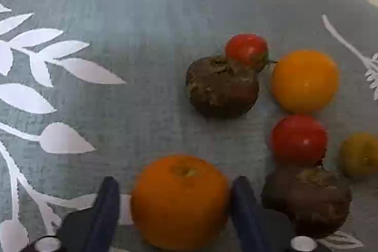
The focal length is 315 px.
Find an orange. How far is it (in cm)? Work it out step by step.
Pixel: (180, 201)
Edge pixels: (130, 198), (227, 208)
Size in the image = √((227 - 130)² + (208 - 198)²) = 98 px
True size ≈ 3.6 cm
Depth = focal length × true size / size in the image = 315 × 3.6 / 98 = 11.6 cm
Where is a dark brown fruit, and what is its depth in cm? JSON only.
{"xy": [306, 200], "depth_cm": 11.4}
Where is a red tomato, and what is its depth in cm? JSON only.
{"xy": [298, 139], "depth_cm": 14.3}
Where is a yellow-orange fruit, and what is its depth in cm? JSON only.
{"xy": [304, 80], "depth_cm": 16.4}
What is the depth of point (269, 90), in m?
0.19
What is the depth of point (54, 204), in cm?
12.7
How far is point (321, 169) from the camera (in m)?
0.13
